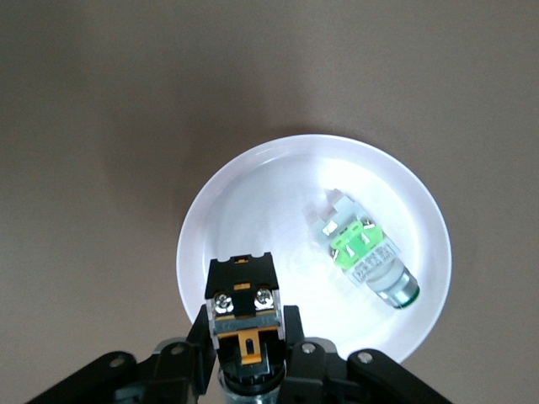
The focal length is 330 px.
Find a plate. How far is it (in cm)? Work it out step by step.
Location: (249, 209)
Edge pixels: (189, 210), (450, 273)
Span in the image = √((450 − 189)² + (273 − 210)²) = 268 px
Actual span ≈ 17.9 cm
Distance from the camera = focal length × actual span / span in the image = 330 × 17.9 / 268 = 22.0 cm
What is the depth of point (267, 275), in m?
0.134
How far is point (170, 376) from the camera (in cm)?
9.8
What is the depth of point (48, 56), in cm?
21.5
